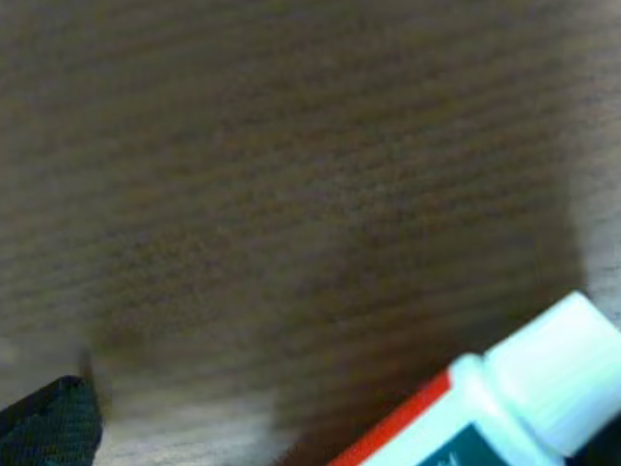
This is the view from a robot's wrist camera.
Can you tell how far point <93, 245> is from the camera?
[A] 0.15 metres [B] 0.25 metres [C] 0.09 metres
Answer: C
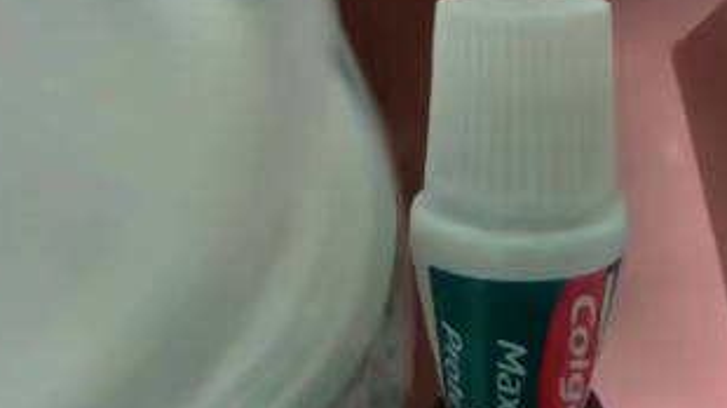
Can you tell how far point <512, 350> is from the camera?
[A] 0.07 metres [B] 0.20 metres [C] 0.04 metres [D] 0.11 metres
Answer: A
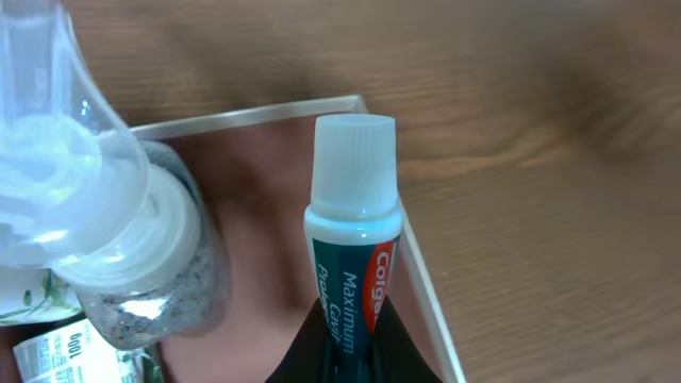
Can you tell how far point <359, 213> is from the camera?
[A] 0.03 metres [B] 0.01 metres [C] 0.02 metres [D] 0.06 metres
Answer: D
